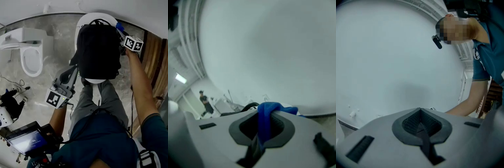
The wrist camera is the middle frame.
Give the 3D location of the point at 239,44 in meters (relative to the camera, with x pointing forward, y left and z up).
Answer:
(0.356, 0.107, 0.299)

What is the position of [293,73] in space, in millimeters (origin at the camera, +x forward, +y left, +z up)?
(240, -235, 65)

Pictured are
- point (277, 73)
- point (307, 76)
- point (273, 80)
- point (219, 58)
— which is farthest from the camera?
point (219, 58)

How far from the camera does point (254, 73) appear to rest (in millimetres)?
448

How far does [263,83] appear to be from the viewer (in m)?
0.46

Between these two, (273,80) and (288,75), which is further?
(273,80)

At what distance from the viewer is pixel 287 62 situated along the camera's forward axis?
0.765 ft

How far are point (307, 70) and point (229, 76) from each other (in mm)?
915

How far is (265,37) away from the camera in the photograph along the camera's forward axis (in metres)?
0.23

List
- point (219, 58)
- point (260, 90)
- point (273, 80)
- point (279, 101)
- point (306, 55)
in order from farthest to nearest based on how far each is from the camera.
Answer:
point (219, 58) > point (260, 90) > point (279, 101) > point (273, 80) > point (306, 55)

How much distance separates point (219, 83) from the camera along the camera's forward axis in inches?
57.64

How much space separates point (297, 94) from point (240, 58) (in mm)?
553

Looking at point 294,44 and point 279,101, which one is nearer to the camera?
point 294,44

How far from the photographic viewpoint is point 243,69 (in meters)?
0.50

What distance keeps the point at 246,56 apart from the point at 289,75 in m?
0.34

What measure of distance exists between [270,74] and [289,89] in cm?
18.3

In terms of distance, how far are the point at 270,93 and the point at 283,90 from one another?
147 millimetres

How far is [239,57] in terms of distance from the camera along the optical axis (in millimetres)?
438

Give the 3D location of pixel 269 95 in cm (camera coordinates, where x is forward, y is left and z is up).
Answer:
(50.3, -17.5, -11.6)

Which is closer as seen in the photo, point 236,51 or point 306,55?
point 306,55

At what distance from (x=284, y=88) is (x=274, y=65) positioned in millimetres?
193

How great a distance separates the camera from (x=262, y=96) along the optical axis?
0.58 metres

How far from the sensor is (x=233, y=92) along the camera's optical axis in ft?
3.69
